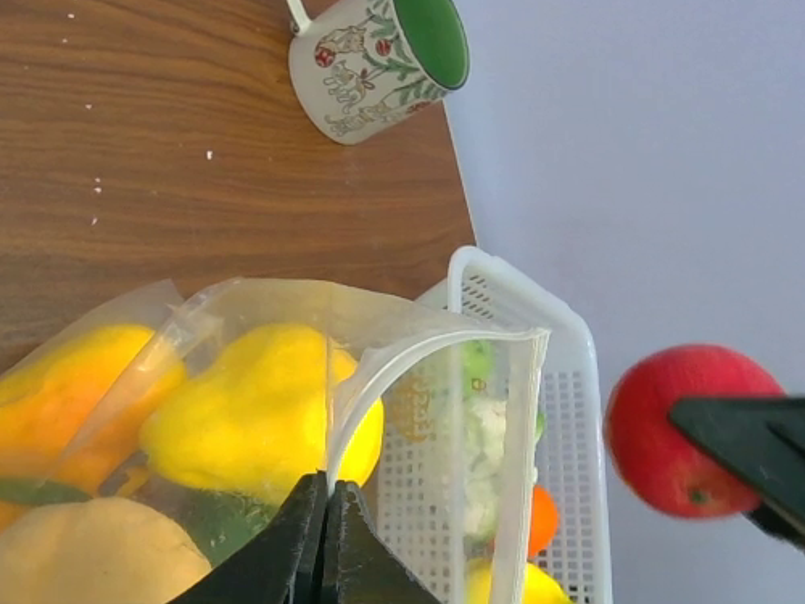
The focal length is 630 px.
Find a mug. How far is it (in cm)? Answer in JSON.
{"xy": [379, 60], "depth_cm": 46.0}
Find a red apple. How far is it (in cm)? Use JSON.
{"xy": [651, 448], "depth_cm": 26.7}
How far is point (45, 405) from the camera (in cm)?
24.6
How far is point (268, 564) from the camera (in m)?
0.09
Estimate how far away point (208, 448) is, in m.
0.22
